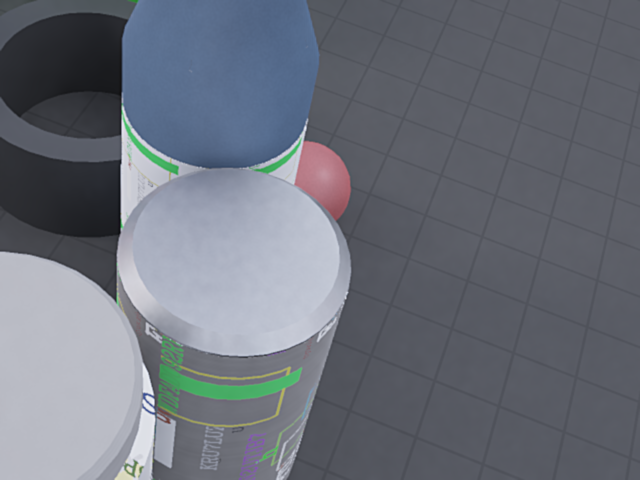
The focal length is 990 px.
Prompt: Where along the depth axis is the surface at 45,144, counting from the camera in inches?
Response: I'd estimate 15.2 inches.

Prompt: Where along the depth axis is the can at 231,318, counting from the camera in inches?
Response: I'd estimate 10.3 inches.

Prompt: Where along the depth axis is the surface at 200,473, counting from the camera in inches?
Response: I'd estimate 12.5 inches.

